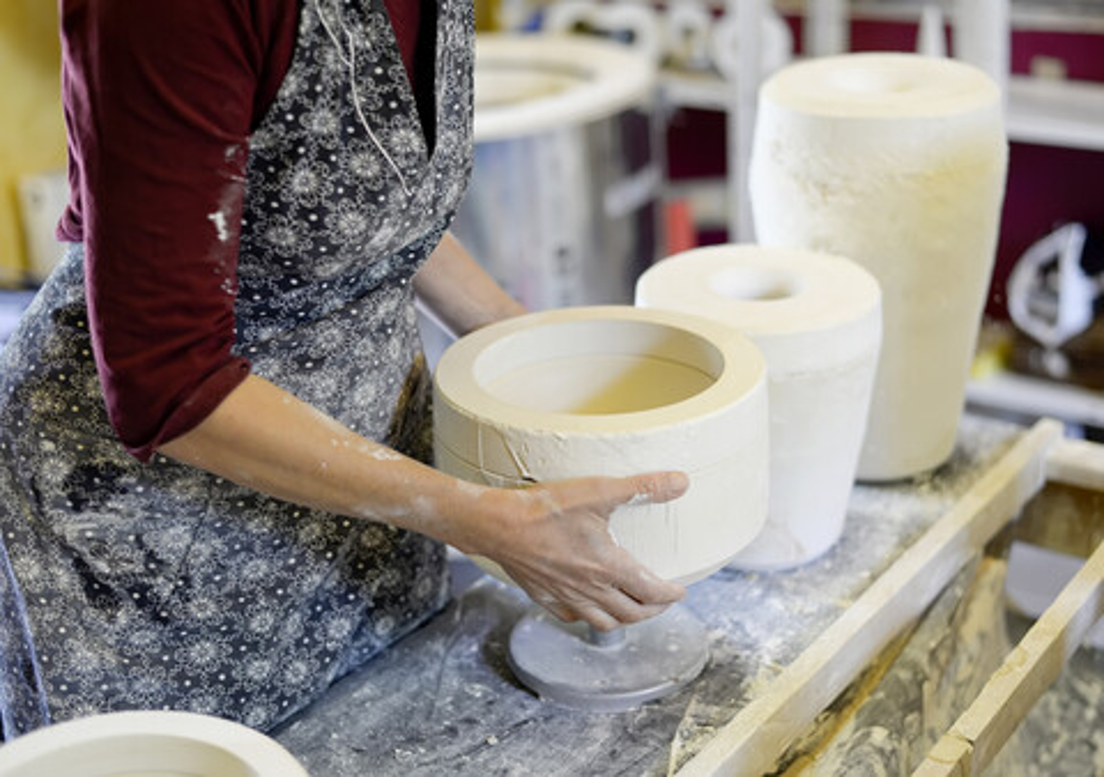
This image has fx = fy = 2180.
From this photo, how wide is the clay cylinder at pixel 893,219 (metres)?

0.23 m

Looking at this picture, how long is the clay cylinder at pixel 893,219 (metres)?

0.40 m

